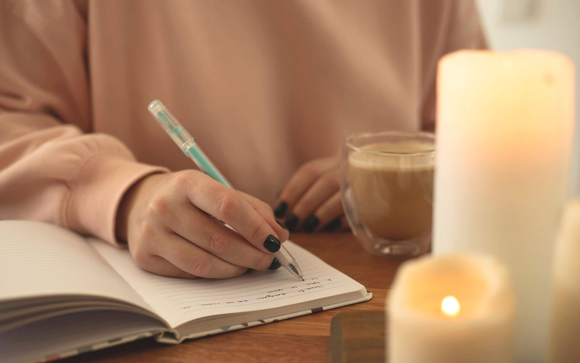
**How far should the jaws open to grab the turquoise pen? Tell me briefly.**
The true width of the turquoise pen is 8 millimeters.

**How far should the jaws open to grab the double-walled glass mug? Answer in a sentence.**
The true width of the double-walled glass mug is 83 millimeters.

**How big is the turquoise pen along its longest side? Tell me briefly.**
Physically, the turquoise pen is about 151 millimeters in length.

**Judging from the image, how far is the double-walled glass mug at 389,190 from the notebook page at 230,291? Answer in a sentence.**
A string stretched from the double-walled glass mug at 389,190 to the notebook page at 230,291 would measure 123 millimeters.

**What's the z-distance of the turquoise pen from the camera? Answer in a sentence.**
The estimated depth of the turquoise pen from the camera is 431 millimeters.

